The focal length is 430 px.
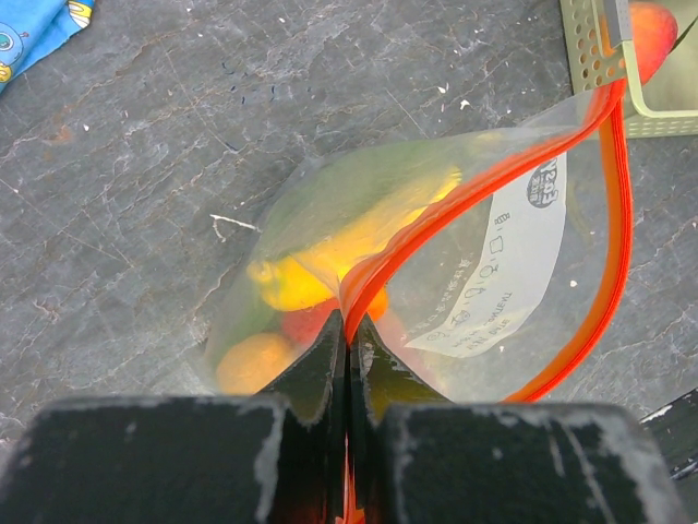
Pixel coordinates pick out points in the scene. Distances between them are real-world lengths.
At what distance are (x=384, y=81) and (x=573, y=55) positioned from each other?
0.635 ft

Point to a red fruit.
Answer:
[309,323]

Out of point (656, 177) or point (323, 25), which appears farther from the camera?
point (656, 177)

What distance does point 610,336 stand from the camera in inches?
16.30

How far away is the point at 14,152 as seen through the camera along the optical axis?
13.13 inches

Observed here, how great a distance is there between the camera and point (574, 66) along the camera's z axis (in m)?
0.418

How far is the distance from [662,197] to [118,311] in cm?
52.8

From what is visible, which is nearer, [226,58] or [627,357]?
[226,58]

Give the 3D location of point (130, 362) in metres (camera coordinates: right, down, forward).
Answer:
(-0.180, 0.081, 0.338)

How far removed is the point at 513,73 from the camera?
41.5 centimetres

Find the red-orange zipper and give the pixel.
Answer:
(480,180)

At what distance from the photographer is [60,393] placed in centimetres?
32.8

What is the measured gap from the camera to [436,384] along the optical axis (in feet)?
1.247

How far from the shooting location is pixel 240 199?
0.362 m

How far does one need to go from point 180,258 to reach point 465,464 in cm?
35.5

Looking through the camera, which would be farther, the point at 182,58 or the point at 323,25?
the point at 323,25

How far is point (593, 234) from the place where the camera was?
0.418 m

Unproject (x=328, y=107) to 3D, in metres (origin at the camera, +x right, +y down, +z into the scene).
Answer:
(-0.024, -0.137, 0.380)
